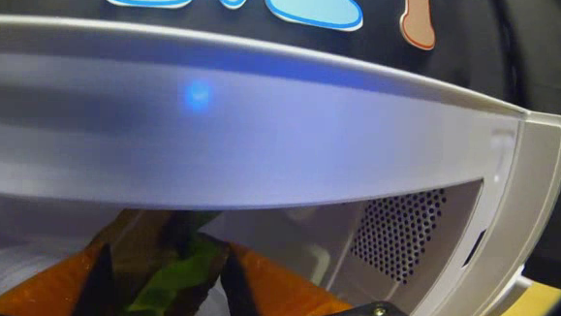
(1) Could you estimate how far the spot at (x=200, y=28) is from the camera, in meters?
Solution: 0.326
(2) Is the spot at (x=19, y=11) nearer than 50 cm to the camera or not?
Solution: Yes
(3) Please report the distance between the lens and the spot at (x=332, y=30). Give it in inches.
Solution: 15.8
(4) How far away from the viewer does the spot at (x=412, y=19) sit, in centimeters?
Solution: 48.7
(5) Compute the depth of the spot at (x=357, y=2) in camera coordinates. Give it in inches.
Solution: 16.3
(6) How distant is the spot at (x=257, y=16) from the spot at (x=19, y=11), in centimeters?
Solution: 29.0
